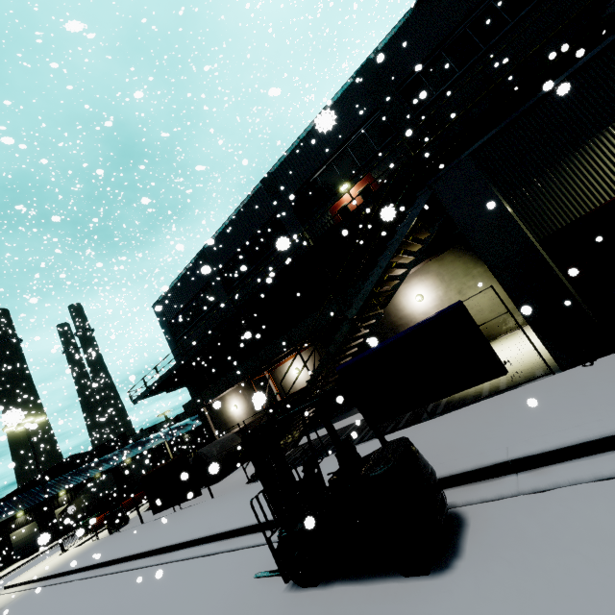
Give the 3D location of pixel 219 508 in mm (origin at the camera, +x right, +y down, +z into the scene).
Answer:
(-2897, 6634, 10133)

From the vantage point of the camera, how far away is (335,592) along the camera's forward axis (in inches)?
154

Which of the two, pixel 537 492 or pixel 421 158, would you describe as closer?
pixel 537 492

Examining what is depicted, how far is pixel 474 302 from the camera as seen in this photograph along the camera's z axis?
564 inches

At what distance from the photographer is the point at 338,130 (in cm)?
1712

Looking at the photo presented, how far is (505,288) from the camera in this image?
671 centimetres

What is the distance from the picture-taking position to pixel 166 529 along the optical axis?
11.3 m

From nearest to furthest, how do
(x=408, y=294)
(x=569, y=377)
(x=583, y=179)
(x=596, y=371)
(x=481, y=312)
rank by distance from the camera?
1. (x=596, y=371)
2. (x=569, y=377)
3. (x=583, y=179)
4. (x=481, y=312)
5. (x=408, y=294)

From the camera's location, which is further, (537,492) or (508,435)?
(508,435)

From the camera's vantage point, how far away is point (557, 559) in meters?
2.78

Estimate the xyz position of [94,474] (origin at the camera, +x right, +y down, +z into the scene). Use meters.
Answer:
(-32.92, 25.79, 47.56)

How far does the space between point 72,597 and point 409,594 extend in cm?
1333

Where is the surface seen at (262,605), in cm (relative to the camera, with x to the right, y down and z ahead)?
(-64, 430, 443)

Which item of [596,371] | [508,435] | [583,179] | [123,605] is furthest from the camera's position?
[123,605]

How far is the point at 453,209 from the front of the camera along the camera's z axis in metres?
7.12

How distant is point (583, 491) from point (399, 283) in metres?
8.30

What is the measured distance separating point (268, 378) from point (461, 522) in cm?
1799

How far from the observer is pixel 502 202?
661cm

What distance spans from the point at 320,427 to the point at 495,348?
9.21 metres

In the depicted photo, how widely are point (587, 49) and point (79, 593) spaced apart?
25.6 metres

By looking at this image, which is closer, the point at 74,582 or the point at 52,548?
the point at 74,582

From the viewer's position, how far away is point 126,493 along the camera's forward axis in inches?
1924

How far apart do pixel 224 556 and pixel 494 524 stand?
237 inches
